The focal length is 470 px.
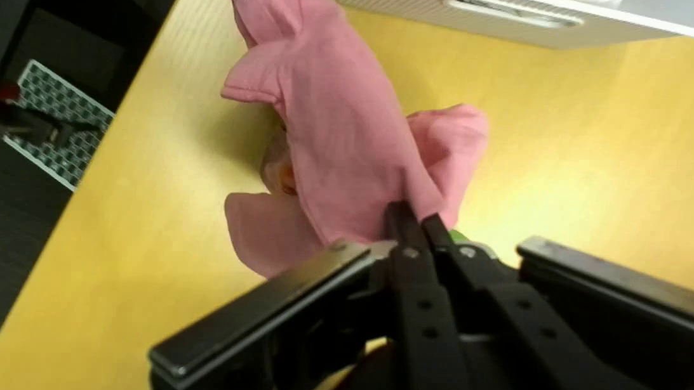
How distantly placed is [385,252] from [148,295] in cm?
38.1

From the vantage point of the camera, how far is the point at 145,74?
16.35 inches

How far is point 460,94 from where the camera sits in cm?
47.5

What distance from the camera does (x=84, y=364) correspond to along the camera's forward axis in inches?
17.74

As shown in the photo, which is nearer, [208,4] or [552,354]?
[552,354]

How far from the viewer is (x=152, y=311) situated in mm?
455

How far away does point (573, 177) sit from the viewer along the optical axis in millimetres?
516

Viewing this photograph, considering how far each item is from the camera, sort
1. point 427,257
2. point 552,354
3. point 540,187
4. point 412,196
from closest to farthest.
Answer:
point 552,354
point 427,257
point 412,196
point 540,187

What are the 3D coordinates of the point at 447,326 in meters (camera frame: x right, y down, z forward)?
(0.019, 0.026, 0.091)

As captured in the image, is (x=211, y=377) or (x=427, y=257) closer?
(x=211, y=377)

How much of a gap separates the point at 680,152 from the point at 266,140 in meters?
0.462

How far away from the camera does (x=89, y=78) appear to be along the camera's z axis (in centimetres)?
106.8

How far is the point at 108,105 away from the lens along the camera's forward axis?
1.086 meters

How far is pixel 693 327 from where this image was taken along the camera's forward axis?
0.098 metres

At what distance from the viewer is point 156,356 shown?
0.286 ft

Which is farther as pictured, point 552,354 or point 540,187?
point 540,187

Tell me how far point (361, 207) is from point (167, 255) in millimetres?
332

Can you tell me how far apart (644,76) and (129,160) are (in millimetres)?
538

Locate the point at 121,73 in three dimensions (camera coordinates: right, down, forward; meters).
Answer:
(-0.531, -0.287, 1.078)

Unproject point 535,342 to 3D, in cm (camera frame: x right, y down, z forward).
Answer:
(3.4, 2.7, 8.7)

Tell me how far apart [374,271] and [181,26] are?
369mm

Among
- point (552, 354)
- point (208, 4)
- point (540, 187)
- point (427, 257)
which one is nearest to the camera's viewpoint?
point (552, 354)

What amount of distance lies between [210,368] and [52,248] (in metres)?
0.423
